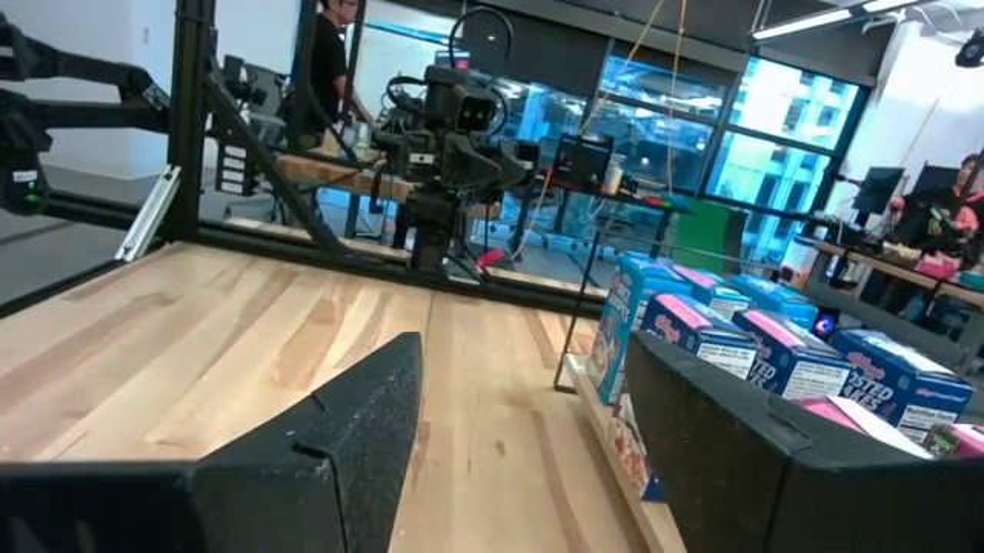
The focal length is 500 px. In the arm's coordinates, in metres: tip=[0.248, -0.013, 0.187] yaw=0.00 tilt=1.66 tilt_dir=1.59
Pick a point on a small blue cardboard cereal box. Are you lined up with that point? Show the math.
Small blue cardboard cereal box: at (681, 320)
Where the gripper would land if lowered vertically: below the image
Offset right in the image ≈ 0.125 m
Offset up in the image ≈ 0.198 m
Image right, in the arm's axes = (cos(yaw), sin(yaw)) = (cos(0.00), sin(0.00)) = (1.000, 0.000)
Image up, in the arm's axes = (-sin(yaw), cos(yaw)) = (0.000, 1.000)
Move = offset right × image right + offset up × image up = 0.125 × (1.000, 0.000) + 0.198 × (0.000, 1.000) = (0.125, 0.198) m
New position = tip + move = (0.248, -0.013) + (0.125, 0.198) = (0.373, 0.185) m
Length of the move = √(0.125² + 0.198²) = 0.234 m
Lined up (within 0.02 m)? 0.234 ≥ 0.02, so no
